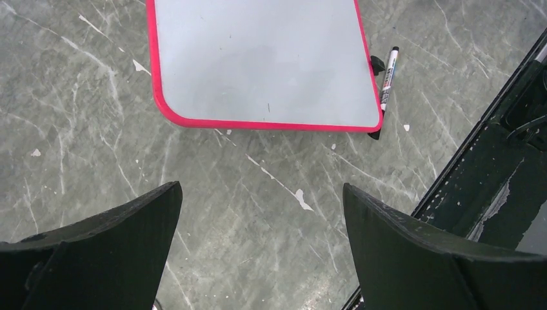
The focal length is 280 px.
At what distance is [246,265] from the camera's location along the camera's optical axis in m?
0.348

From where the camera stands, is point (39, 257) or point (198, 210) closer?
point (39, 257)

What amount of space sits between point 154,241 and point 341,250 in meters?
0.285

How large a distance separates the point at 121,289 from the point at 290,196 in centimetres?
28.1

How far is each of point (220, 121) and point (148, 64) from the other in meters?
0.239

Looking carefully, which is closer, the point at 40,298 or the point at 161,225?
the point at 40,298

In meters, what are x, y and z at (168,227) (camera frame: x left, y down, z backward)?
(0.050, 0.034, -0.134)

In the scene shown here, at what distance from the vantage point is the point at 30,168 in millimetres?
366

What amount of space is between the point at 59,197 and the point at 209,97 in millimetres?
282

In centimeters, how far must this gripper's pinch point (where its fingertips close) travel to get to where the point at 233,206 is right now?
22.1

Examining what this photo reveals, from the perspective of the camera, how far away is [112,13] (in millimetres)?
409

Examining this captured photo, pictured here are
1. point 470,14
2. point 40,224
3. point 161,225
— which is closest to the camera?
point 161,225

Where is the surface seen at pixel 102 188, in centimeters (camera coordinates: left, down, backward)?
(22.3, 4.1, -36.3)

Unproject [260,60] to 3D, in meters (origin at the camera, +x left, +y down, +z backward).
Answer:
(0.011, -0.092, -0.266)

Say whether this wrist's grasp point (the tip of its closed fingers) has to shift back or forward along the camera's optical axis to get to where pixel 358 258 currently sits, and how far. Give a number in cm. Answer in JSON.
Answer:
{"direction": "back", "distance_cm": 2.9}

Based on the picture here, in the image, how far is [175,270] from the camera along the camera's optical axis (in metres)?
0.345

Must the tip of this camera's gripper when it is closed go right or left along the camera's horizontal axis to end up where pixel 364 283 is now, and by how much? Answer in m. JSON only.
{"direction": "right", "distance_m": 0.044}

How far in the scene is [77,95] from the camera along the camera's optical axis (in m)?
0.385

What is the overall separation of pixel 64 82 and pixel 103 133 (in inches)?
3.86

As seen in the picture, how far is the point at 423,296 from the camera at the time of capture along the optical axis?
6.9 centimetres

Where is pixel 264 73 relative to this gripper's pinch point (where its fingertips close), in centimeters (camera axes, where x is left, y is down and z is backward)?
(0.2, -9.6, -11.5)

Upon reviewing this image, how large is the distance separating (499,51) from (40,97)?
2.177ft

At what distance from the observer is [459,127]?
0.385 m

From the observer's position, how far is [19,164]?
367 mm

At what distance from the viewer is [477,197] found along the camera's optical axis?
365 mm

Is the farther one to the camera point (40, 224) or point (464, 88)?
point (464, 88)

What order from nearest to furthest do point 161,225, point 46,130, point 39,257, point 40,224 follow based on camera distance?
point 39,257 → point 161,225 → point 40,224 → point 46,130
